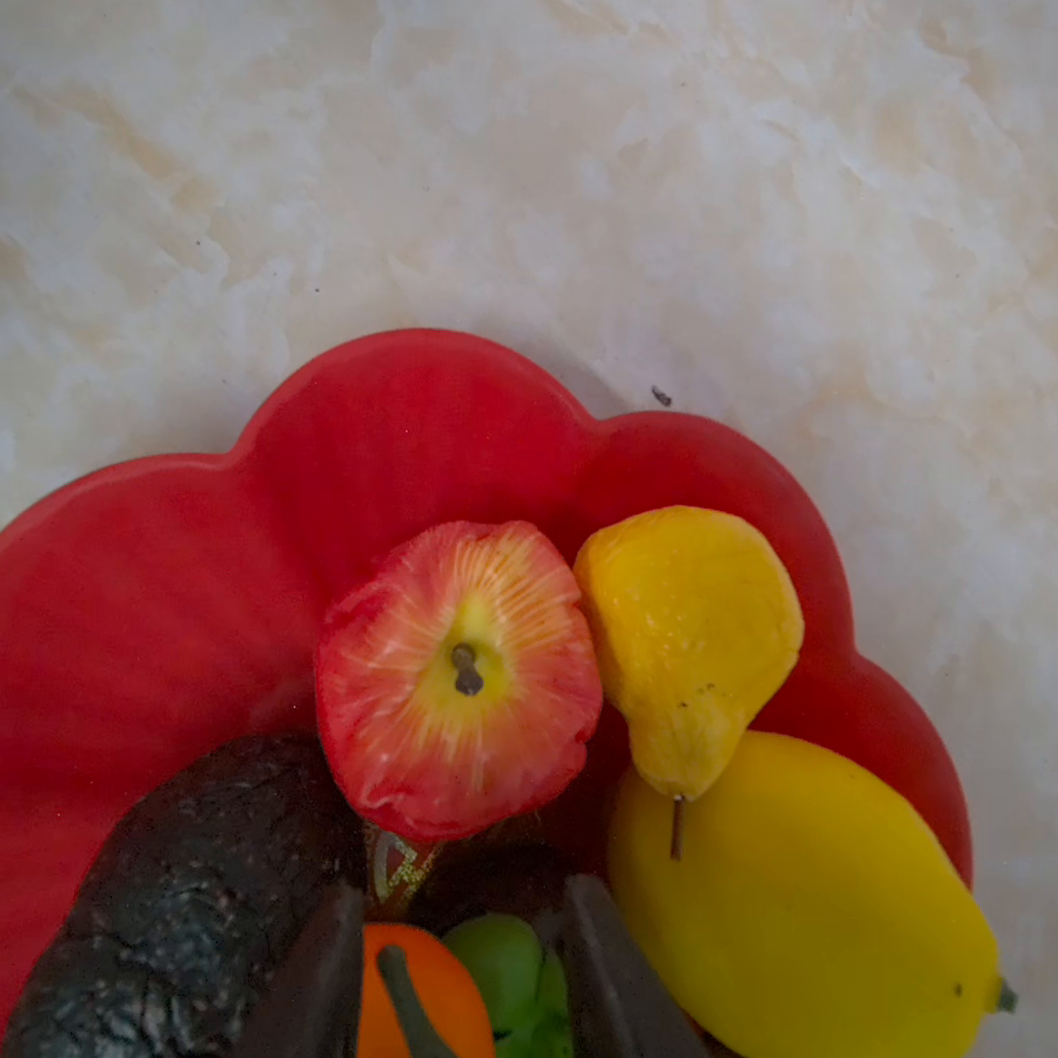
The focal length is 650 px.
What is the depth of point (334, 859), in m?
0.138
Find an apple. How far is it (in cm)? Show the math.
Pixel: (457, 686)
Edge pixels: (317, 714), (593, 645)
Size in the image = √((593 - 317)² + (714 - 645)²) = 284 px
True size ≈ 6.0 cm
Distance = focal length · true size / size in the image = 650 · 6.0 / 284 = 13.7 cm
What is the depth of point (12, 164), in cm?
18.6
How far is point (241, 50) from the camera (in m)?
0.203
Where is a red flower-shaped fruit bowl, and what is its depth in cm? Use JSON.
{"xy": [129, 626], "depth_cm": 15.1}
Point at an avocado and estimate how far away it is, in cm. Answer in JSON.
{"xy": [219, 858], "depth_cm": 12.3}
